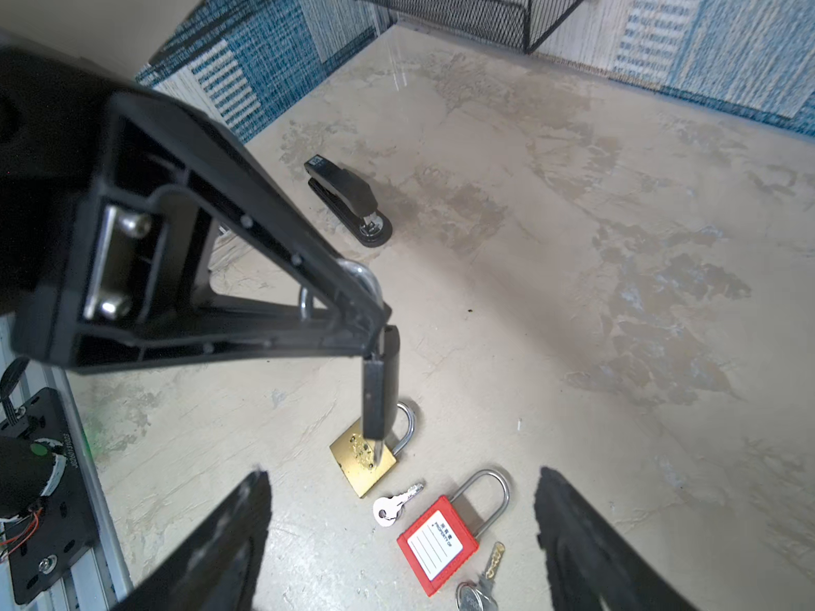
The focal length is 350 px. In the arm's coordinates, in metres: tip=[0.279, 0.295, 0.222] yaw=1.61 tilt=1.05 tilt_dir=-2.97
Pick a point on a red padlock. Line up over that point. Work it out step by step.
Red padlock: at (438, 542)
Going straight down, the gripper lands at: (456, 520)
Gap right in the image: about -0.013 m
Gap up in the image: about -0.012 m
Image right, in the arm's axes = (cos(yaw), sin(yaw)) = (cos(1.61), sin(1.61)) = (-0.039, 0.999)
Image up, in the arm's axes = (-sin(yaw), cos(yaw)) = (-0.999, -0.039)
Move = gap right * image right + gap up * image up = -0.013 * (-0.039, 0.999) + (-0.012) * (-0.999, -0.039) = (0.012, -0.013) m
Target = tip + move = (0.279, 0.295) + (0.012, -0.013) = (0.291, 0.282) m
Distance to move = sqrt(0.012^2 + (-0.013)^2) = 0.018 m
Lined up already (within 0.02 m)? 0.018 < 0.02, so yes
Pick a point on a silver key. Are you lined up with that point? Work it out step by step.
Silver key: at (386, 508)
Going straight down, the gripper lands at: (456, 520)
Gap right in the image: about -0.056 m
Gap up in the image: about 0.009 m
Image right, in the arm's axes = (cos(yaw), sin(yaw)) = (cos(1.61), sin(1.61)) = (-0.039, 0.999)
Image up, in the arm's axes = (-sin(yaw), cos(yaw)) = (-0.999, -0.039)
Move = gap right * image right + gap up * image up = -0.056 * (-0.039, 0.999) + 0.009 * (-0.999, -0.039) = (-0.007, -0.056) m
Target = tip + move = (0.279, 0.295) + (-0.007, -0.056) = (0.272, 0.239) m
Distance to move = sqrt((-0.007)^2 + (-0.056)^2) = 0.056 m
Lined up (within 0.02 m)? 0.056 >= 0.02, so no
